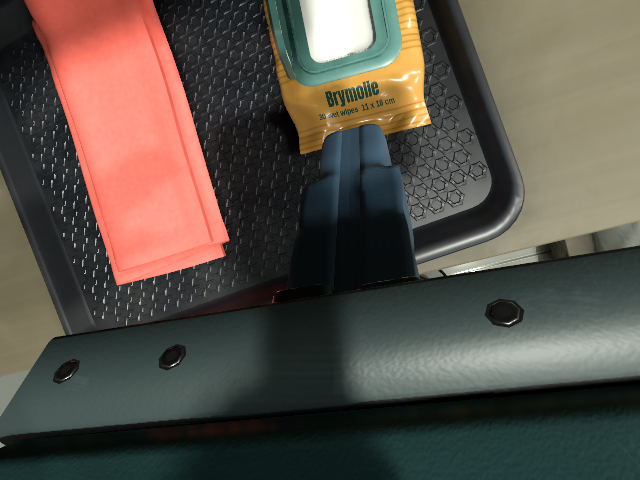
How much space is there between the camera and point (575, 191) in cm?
26.9

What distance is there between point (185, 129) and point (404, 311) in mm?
280

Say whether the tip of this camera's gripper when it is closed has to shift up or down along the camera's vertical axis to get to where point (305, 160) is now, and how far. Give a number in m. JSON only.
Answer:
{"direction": "up", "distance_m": 0.025}

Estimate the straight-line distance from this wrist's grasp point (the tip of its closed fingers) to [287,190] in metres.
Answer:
0.160

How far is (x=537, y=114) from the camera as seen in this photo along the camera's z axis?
0.881 feet

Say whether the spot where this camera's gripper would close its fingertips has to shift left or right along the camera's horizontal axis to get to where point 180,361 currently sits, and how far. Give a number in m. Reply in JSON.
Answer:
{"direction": "left", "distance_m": 0.035}

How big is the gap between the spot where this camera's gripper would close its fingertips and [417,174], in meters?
0.146

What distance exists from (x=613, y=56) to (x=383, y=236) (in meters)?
0.251

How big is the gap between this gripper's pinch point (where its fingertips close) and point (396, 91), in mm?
131

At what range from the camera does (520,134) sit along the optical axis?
0.272m

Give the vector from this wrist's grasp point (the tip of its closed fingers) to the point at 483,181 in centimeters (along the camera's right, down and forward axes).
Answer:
(9.2, -0.8, 12.8)

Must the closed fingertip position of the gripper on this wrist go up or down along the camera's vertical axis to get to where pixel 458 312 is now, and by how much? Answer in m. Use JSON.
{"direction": "down", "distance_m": 0.040}

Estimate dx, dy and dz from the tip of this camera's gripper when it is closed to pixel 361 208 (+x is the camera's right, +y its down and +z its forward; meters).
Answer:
(-0.003, 0.022, -0.043)

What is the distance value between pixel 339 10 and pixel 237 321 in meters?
0.256

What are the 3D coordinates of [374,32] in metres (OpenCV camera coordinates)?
(0.034, -0.129, 0.268)

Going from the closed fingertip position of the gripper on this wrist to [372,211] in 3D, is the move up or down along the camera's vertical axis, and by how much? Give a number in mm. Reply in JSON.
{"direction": "down", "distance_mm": 23}

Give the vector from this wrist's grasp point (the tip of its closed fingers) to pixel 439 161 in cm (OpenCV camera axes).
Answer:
(6.5, -2.1, 13.2)

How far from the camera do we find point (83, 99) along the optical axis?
317 mm

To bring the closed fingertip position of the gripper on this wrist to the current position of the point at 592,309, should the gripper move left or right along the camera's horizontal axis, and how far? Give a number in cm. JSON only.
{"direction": "right", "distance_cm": 2.1}

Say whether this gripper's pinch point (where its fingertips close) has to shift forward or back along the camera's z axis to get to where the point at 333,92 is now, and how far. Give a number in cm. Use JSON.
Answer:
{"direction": "forward", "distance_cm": 11.4}
